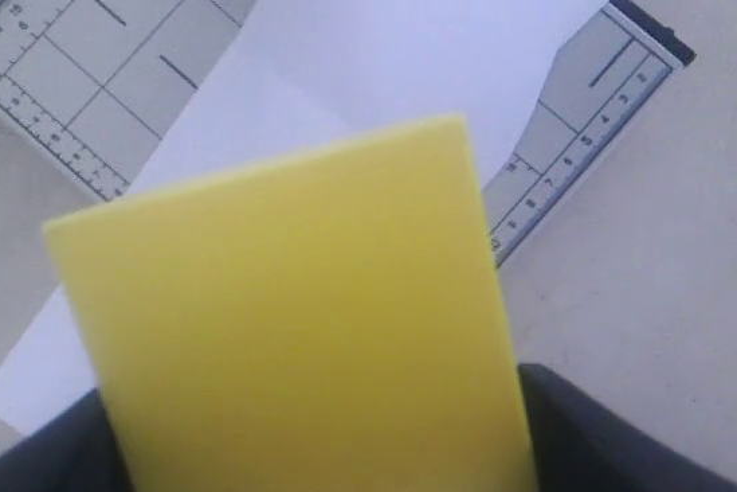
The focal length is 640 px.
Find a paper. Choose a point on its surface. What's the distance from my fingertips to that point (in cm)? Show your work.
Where the fingertips would meet: at (319, 444), depth ≈ 12.1 cm
Paper: at (293, 316), depth ≈ 10.0 cm
Ahead = object depth - fingertip depth = 10.0 - 12.1 = -2.1 cm
Right of the fingertips ≈ -0.4 cm
Down from the fingertips ≈ -2.5 cm
Distance = √(ahead² + right² + down²) = √((-2.1)² + (-0.4)² + (-2.5)²) = 3.3 cm
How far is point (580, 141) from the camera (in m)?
0.236
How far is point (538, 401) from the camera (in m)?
0.107
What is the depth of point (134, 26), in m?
0.242
